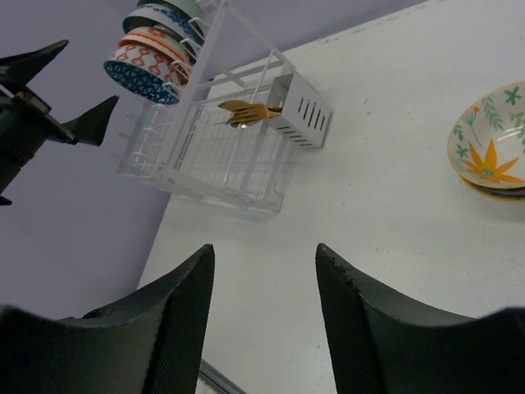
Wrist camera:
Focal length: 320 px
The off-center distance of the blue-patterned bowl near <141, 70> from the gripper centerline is seven inches left.
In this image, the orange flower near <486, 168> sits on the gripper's right.
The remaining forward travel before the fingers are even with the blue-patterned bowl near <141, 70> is fourteen inches.
